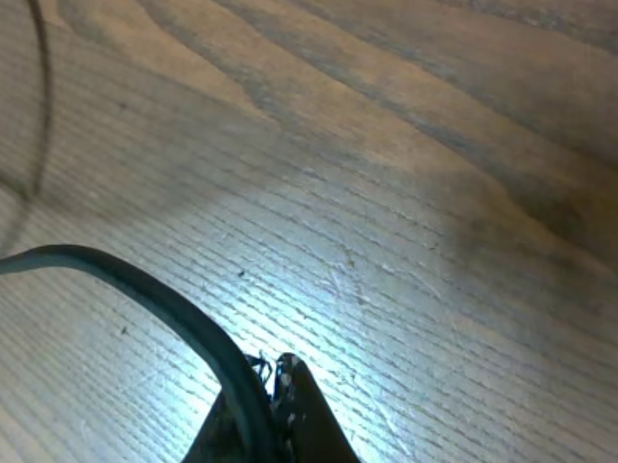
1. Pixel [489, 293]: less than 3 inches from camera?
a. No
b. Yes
a. No
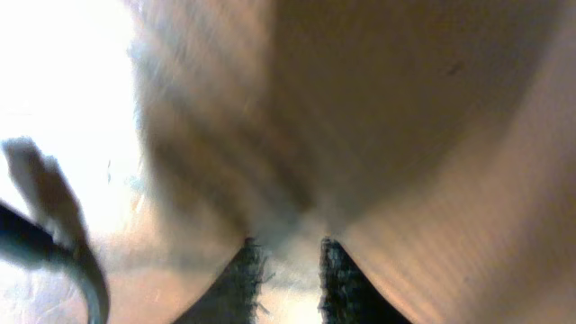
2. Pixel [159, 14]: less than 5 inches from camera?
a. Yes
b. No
a. Yes
